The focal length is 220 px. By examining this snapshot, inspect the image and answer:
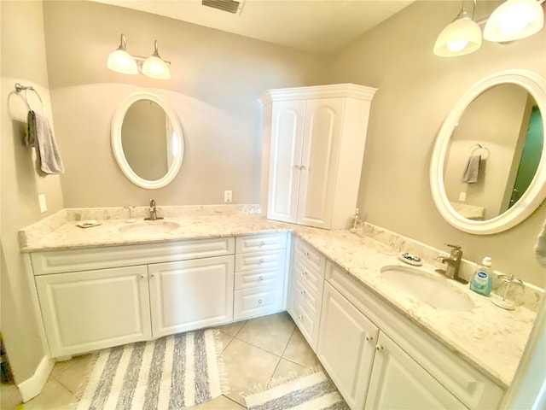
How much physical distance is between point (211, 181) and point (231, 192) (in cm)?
23

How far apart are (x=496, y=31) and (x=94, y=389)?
2.76 m

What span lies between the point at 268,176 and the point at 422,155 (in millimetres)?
1211

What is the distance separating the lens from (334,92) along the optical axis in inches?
67.1

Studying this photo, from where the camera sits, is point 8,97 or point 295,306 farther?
point 295,306

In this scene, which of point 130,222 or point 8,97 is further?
point 130,222

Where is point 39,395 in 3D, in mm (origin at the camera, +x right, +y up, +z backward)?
(-1396, -1141, -1324)

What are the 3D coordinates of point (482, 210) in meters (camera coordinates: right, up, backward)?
(1.10, -0.03, -1.17)

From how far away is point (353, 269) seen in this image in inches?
48.1

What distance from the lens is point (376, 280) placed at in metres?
1.12

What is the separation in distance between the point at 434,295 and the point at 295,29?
87.4 inches

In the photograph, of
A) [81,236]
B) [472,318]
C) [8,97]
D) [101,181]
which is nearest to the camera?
[472,318]

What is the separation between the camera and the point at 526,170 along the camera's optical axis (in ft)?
3.33

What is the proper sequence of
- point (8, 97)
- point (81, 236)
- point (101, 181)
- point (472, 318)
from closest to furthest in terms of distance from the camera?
point (472, 318)
point (8, 97)
point (81, 236)
point (101, 181)

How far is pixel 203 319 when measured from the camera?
1.79m

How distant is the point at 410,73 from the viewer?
1.50m

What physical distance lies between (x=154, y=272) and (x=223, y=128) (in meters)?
1.35

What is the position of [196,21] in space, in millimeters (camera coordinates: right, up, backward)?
(-636, 1523, -1842)

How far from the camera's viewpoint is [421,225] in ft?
4.80

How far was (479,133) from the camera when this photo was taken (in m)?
1.18

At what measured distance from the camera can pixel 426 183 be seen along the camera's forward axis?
1.43m

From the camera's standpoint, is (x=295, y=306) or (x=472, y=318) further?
(x=295, y=306)

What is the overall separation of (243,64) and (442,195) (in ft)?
6.36
